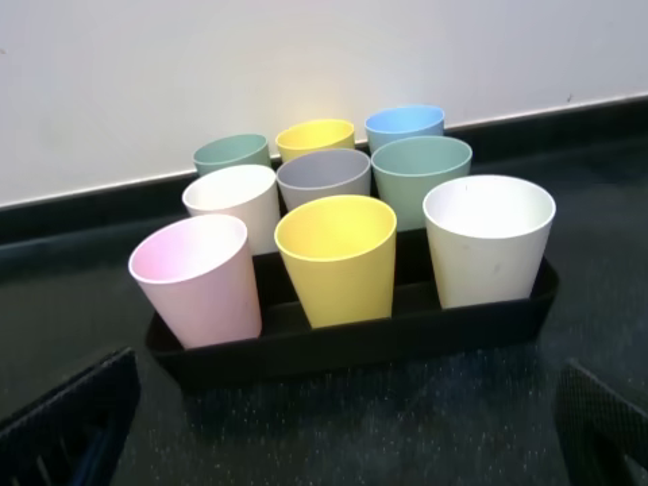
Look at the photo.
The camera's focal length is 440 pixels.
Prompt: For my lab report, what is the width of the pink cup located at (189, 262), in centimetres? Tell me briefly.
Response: For the pink cup located at (189, 262), the width is 6.8cm.

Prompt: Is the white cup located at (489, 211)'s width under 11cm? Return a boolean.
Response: True

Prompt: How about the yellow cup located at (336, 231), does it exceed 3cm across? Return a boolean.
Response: True

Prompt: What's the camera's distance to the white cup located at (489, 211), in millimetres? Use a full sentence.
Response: Measured from the camera, the white cup located at (489, 211) is 300mm away.

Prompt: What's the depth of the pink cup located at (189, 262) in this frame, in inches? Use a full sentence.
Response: Seen from the camera, the pink cup located at (189, 262) lies at a depth of 12.5in.

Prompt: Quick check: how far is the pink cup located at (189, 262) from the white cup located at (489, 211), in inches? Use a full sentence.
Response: Going straight from the pink cup located at (189, 262) to the white cup located at (489, 211) covers 8.5in.

